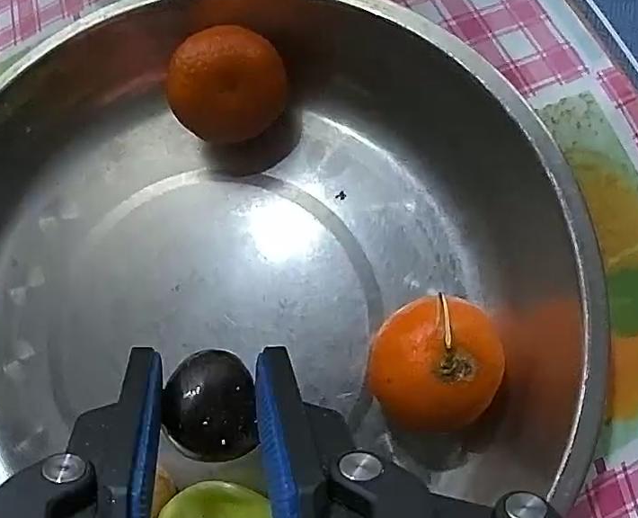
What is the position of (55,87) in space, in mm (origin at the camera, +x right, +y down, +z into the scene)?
(-96, -64, 181)

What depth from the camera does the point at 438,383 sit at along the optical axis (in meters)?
0.134

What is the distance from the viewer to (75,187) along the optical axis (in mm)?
193

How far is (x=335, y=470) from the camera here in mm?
82

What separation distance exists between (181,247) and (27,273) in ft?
0.204

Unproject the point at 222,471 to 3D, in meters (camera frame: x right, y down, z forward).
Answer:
(-0.028, 0.067, 0.161)

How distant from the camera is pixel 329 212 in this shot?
0.595 feet

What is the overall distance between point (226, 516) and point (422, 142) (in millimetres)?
126

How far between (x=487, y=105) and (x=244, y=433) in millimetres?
112

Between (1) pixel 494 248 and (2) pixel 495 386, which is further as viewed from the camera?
(1) pixel 494 248

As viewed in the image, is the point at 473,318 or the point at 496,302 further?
the point at 496,302

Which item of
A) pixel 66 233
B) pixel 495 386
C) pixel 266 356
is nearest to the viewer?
pixel 266 356

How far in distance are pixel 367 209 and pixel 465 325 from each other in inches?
2.27

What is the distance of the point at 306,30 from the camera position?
17.5 cm

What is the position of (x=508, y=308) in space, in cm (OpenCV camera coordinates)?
(5.8, 1.5, 16.0)

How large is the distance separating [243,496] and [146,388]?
0.054m

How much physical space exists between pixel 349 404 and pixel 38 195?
0.453 ft

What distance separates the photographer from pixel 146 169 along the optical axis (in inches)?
7.57

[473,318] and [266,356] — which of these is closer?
[266,356]

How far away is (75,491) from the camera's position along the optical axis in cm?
6.9

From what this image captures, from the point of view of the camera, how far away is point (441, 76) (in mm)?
160

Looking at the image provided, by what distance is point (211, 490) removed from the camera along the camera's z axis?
13.6cm

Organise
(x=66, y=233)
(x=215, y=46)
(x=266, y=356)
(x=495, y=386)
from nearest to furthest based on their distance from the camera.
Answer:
(x=266, y=356), (x=495, y=386), (x=215, y=46), (x=66, y=233)
